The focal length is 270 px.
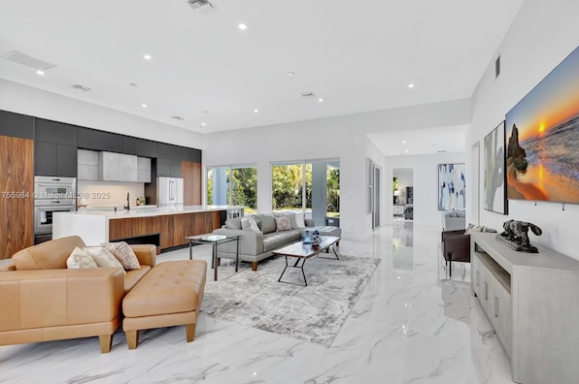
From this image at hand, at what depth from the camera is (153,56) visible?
428cm

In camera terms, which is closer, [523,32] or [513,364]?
[513,364]

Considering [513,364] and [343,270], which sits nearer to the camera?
[513,364]

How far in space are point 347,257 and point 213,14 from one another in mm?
4327

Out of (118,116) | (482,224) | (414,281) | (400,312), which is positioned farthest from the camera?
(118,116)

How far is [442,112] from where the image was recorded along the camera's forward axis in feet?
20.3

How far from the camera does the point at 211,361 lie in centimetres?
203

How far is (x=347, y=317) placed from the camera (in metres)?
2.69

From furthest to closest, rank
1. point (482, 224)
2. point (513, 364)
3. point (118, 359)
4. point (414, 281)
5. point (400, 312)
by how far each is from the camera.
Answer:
point (482, 224) > point (414, 281) > point (400, 312) > point (118, 359) > point (513, 364)

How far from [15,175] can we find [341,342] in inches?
258

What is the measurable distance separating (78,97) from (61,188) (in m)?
2.04

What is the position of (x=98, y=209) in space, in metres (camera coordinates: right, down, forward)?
(-4.53, 0.43, 6.56)

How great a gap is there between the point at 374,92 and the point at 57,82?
625 centimetres

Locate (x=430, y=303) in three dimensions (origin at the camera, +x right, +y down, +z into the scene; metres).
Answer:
(1.61, 1.27, 3.02)

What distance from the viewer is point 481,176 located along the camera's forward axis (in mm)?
4755

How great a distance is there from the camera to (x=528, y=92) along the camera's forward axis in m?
2.62

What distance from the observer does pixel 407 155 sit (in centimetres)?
1067

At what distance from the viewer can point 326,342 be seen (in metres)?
2.24

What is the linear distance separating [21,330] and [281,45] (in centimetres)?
406

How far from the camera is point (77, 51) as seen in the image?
4.16 m

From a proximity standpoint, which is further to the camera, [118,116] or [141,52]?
[118,116]

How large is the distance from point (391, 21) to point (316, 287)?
11.4 ft

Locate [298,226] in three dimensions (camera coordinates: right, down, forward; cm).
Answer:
(22, 80, 625)
